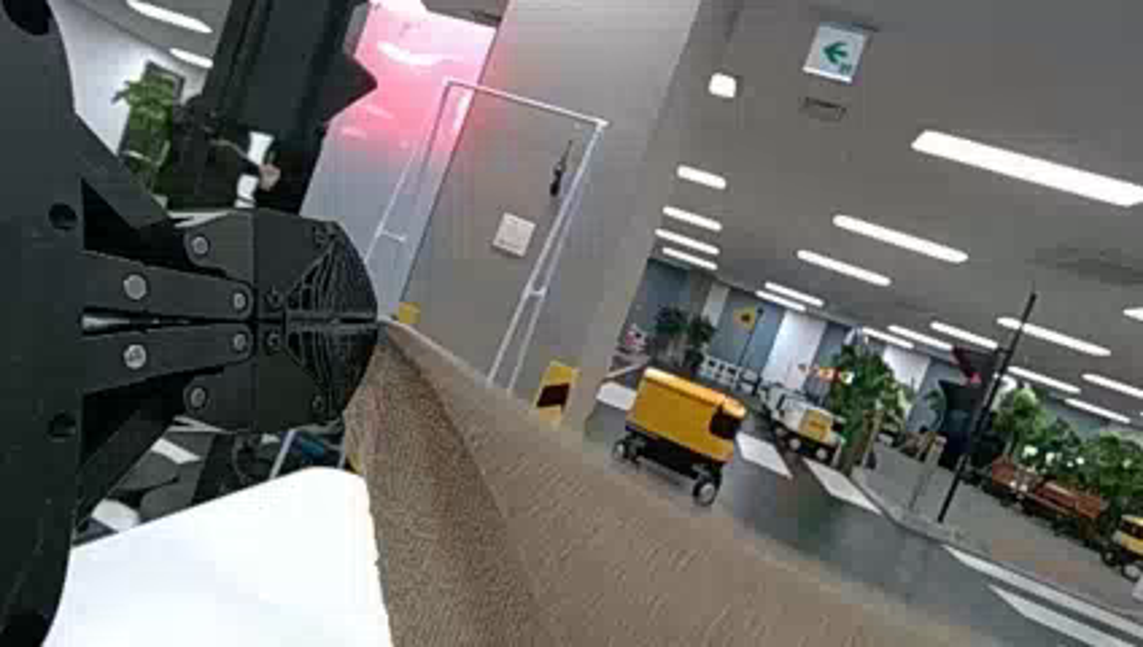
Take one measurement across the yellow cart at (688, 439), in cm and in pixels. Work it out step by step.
Physical span ~ 72.3 cm
Endpoints: (628, 415), (730, 456)
Span in the image = sqrt((730 - 628)**2 + (456 - 415)**2) = 110 px
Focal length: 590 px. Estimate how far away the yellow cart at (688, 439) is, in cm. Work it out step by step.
Depth = focal length * physical span / span in the image = 590 * 72.3 / 110 = 387.8 cm
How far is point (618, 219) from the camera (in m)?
1.985
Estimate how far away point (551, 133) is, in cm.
204.0
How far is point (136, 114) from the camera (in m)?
8.584
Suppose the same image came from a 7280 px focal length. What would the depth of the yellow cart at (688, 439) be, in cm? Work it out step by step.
Depth = focal length * physical span / span in the image = 7280 * 72.3 / 110 = 4784.9 cm
